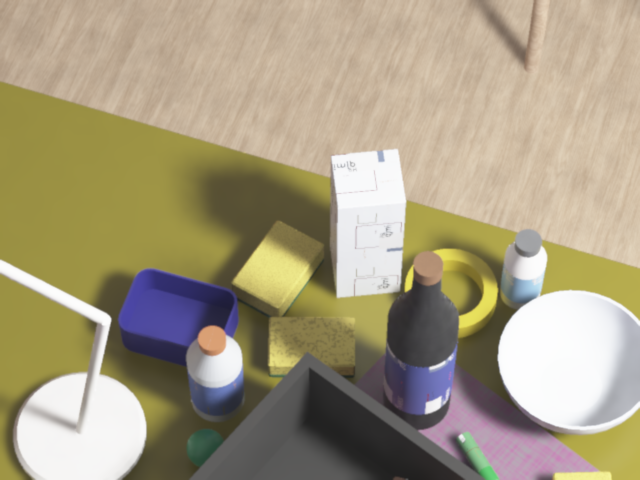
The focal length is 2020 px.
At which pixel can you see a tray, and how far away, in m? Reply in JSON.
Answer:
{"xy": [173, 314], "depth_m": 2.335}

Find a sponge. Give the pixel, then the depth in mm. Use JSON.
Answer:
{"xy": [278, 270], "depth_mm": 2327}

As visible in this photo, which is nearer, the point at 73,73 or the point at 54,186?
the point at 54,186

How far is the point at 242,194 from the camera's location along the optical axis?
2.425 metres

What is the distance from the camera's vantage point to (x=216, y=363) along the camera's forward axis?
2.173 meters

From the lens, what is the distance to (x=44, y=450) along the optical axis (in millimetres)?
2228

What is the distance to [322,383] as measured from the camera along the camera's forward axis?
2175 mm

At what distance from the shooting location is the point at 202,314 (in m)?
2.335

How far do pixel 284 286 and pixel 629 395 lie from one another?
41.0 cm

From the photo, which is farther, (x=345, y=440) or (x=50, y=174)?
(x=50, y=174)

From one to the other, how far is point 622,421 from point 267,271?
441 mm

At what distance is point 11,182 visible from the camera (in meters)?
2.434

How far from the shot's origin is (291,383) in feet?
7.076

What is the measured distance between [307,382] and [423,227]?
0.301 metres

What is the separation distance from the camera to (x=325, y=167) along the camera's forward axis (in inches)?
140.91

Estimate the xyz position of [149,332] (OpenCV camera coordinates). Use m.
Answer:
(-0.196, 0.107, 2.323)

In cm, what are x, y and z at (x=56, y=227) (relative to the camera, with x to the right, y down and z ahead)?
(-31.4, -1.5, 240.1)

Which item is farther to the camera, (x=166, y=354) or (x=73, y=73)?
(x=73, y=73)

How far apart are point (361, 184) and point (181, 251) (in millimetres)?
288
